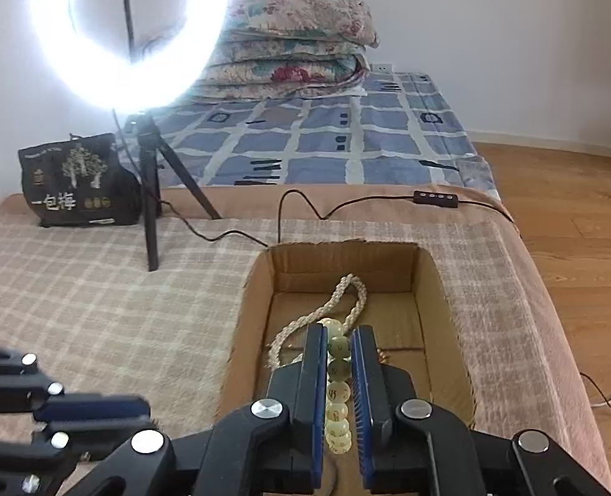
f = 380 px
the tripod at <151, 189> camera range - 47 centimetres
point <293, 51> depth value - 103 centimetres
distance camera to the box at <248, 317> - 33 centimetres
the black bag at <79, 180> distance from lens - 54 centimetres
